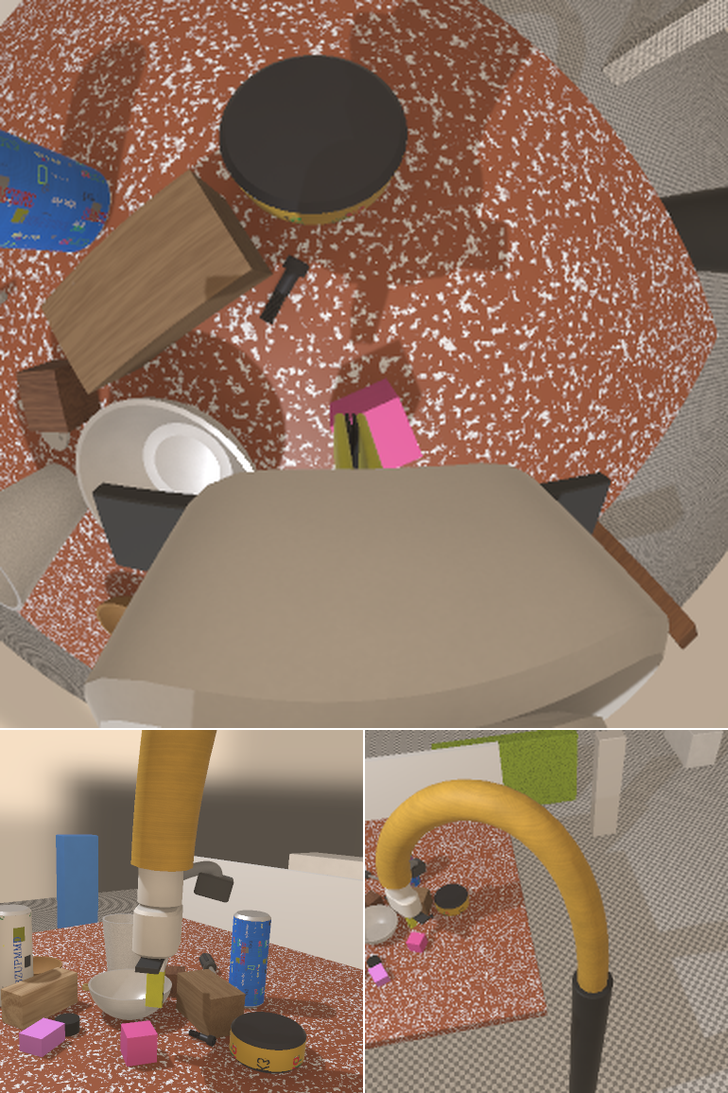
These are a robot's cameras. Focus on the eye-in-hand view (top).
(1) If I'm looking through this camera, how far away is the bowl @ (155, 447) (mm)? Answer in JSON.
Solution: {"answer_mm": 179}
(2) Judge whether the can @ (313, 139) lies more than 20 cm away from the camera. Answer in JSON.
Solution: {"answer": false}
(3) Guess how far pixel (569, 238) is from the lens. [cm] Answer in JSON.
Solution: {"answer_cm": 18.3}
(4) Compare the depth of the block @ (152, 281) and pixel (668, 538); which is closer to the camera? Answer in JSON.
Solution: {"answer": "block @ (152, 281)"}
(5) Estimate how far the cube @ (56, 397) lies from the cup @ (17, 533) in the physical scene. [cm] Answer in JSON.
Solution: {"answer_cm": 8.6}
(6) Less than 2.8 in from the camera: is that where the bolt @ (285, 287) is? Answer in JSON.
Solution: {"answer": false}
